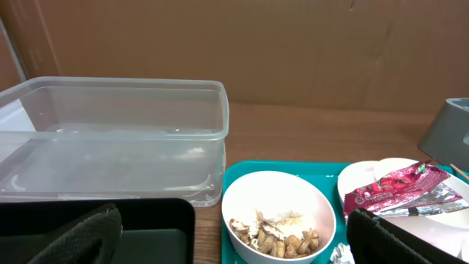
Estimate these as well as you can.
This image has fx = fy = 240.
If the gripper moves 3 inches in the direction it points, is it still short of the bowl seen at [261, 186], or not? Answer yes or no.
yes
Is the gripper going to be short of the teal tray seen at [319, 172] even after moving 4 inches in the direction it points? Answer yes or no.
yes
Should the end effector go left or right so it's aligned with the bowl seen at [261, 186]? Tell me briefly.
That's right.
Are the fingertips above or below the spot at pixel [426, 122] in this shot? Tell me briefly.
In the shot, the fingertips are below the spot at pixel [426, 122].
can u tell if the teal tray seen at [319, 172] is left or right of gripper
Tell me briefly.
Right, no doubt.
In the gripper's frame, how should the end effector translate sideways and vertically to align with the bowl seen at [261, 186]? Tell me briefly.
Move 1.3 inches to the right and 4.9 inches down.
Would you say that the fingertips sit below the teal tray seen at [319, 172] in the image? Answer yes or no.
Yes.
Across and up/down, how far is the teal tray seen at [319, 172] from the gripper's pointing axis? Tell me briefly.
You'd move 5.3 inches to the right and 6.0 inches down.
